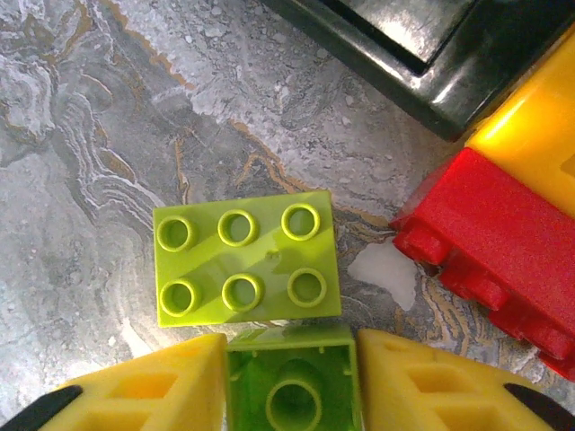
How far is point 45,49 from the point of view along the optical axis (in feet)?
0.408

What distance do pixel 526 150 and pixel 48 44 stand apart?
0.501 feet

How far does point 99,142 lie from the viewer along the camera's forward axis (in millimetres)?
119

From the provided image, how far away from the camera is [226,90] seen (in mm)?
116

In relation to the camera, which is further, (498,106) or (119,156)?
(119,156)

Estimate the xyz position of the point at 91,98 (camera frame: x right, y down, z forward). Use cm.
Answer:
(-6.9, -4.1, 12.1)

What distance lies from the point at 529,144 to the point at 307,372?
69mm

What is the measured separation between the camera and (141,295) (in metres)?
0.112

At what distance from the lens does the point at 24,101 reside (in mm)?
123

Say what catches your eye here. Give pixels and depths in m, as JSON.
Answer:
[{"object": "red brick", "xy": [494, 243], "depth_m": 0.072}, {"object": "orange-yellow bin", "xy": [530, 126], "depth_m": 0.067}, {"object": "lime brick", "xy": [289, 399], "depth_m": 0.086}]

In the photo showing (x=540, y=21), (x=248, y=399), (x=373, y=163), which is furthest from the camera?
(x=373, y=163)

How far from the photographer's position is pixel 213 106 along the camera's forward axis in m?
0.116

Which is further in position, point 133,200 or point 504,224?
point 133,200

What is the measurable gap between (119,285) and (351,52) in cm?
9.7

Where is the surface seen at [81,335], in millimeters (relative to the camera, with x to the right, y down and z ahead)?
(-67, 39, 113)

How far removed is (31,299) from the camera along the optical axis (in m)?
0.116

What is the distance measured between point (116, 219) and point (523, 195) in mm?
114

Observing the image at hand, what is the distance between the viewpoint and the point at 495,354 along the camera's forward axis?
0.326 feet
